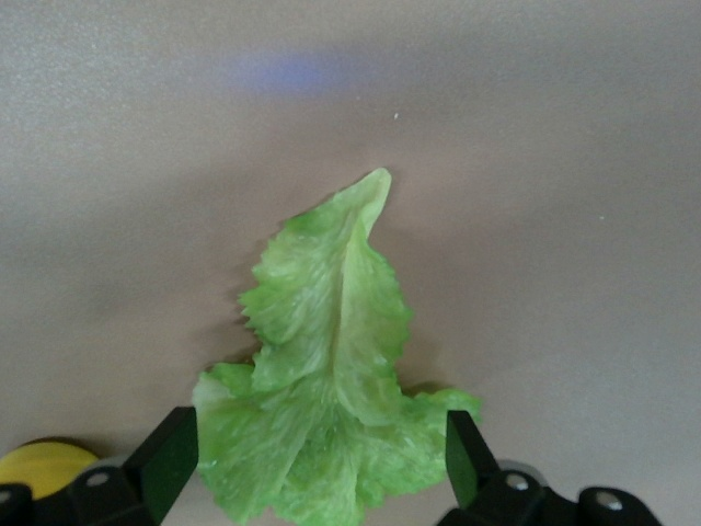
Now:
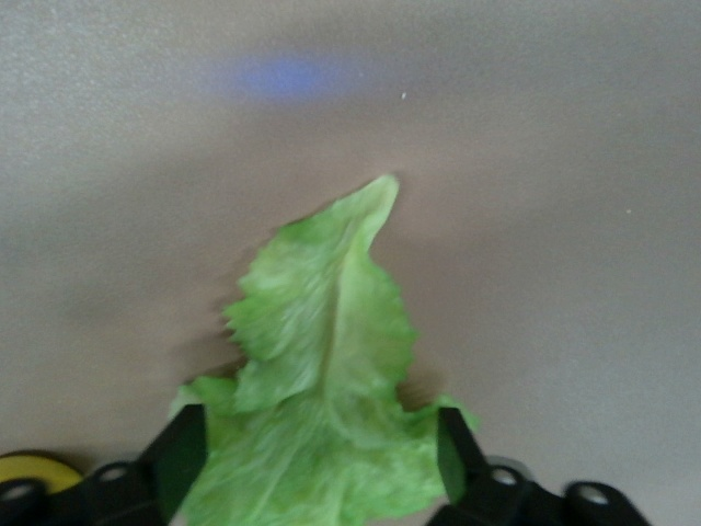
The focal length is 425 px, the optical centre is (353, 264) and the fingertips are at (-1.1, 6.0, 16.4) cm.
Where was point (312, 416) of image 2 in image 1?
[324, 396]
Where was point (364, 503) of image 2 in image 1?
[380, 478]
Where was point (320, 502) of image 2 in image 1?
[337, 477]
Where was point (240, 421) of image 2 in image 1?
[257, 401]
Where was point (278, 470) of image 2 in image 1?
[295, 447]
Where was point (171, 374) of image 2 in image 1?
[192, 361]
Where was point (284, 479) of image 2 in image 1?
[301, 456]
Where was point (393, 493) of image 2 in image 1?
[407, 467]
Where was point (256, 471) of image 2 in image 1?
[275, 447]
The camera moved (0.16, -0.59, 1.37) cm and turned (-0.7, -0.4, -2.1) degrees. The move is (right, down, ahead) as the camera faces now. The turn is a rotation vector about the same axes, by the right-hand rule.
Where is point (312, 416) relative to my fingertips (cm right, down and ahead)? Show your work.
Match in image 1: (324, 396)
Lens distortion: small
With the camera's turn undone = (324, 396) rotated by (0.7, 0.4, 2.1) degrees = (322, 389)
Parallax in y = 389 - 416 = -27 px
Pixels from centre = 389 - 264 = 125 px
Depth = (focal length × move down - pixels from centre × move ahead) / parallax = (425 × (-0.59) - 125 × 1.37) / (-27) = (-250.75 - 171.25) / (-27) = -422 / (-27) = 15.6 cm
Right of the camera = (x - centre x) × depth / focal length = (312 - 353) × 15.6 / 425 = -1.5 cm
Down from the camera = (y - centre y) × depth / focal length = (416 - 264) × 15.6 / 425 = 5.6 cm
Offset = (right, down, depth) - fingertips = (-1.5, 5.6, 15.6) - (-1.1, 6.0, 16.4) = (-0.4, -0.4, -0.8) cm
Between the fingers? yes
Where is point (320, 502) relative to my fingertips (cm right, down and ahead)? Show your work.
Match in image 1: (337, 477)
Lens distortion: small
With the camera's turn undone = (337, 477) rotated by (0.7, 0.4, 2.1) degrees = (332, 470)
Parallax in y = 470 - 502 = -32 px
Pixels from centre = 470 - 264 = 206 px
Depth = (focal length × move down - pixels from centre × move ahead) / parallax = (425 × (-0.59) - 206 × 1.37) / (-32) = (-250.75 - 282.22) / (-32) = -532.97 / (-32) = 16.7 cm
Right of the camera = (x - centre x) × depth / focal length = (320 - 353) × 16.7 / 425 = -1.3 cm
Down from the camera = (y - centre y) × depth / focal length = (502 - 264) × 16.7 / 425 = 9.4 cm
Offset = (right, down, depth) - fingertips = (-1.3, 9.4, 16.7) - (-1.1, 6.0, 16.4) = (-0.2, 3.4, 0.3) cm
Between the fingers? no
